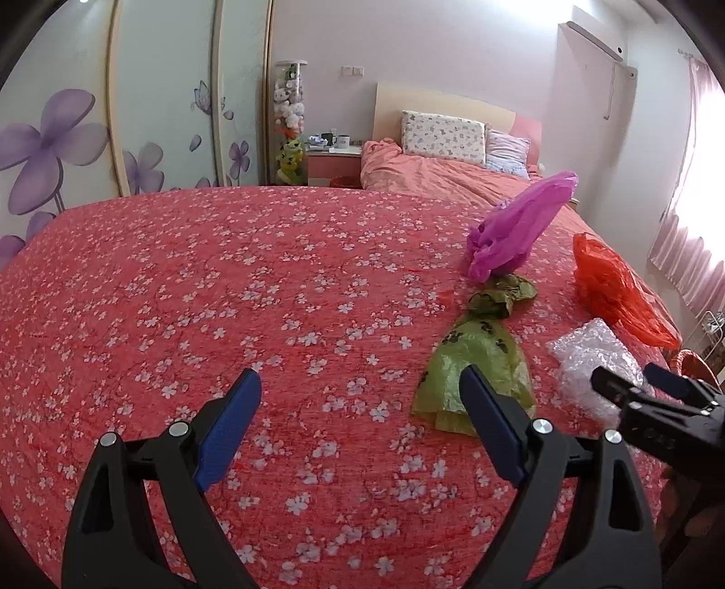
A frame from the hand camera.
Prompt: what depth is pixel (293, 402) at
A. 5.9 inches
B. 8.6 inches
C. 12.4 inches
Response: A

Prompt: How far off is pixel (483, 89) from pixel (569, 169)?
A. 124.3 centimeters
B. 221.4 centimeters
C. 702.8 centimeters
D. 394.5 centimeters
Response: A

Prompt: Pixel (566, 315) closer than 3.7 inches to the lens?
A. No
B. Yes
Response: A

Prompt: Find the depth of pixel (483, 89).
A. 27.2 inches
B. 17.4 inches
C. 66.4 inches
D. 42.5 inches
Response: C

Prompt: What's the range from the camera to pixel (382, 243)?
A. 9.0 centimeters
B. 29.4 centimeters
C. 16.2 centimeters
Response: B

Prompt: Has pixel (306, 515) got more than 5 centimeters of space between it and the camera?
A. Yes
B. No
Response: A

